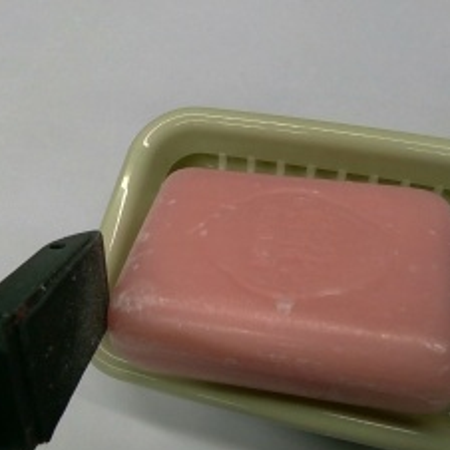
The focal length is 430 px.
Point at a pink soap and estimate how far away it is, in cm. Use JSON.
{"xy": [291, 287], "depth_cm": 8.2}
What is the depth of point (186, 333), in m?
0.080
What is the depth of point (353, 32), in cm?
18.2
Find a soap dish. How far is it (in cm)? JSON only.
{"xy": [249, 144], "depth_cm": 13.7}
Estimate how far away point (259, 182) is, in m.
0.098
